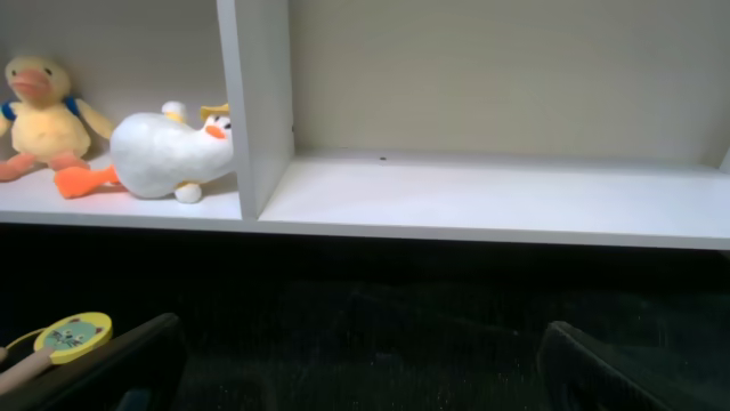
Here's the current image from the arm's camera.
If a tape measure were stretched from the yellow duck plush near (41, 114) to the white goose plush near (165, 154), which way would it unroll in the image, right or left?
right

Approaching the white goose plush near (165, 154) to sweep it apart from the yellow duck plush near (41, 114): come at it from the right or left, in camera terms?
left

